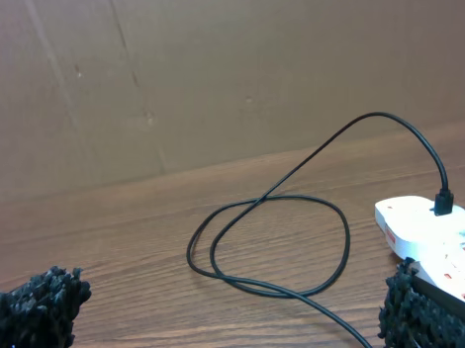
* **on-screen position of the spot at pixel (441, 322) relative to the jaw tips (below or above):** below
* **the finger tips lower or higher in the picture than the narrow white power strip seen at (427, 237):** lower
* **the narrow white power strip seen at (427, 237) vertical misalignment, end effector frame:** down 10.0 centimeters
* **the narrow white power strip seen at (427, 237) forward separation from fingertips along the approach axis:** 15.9 centimeters
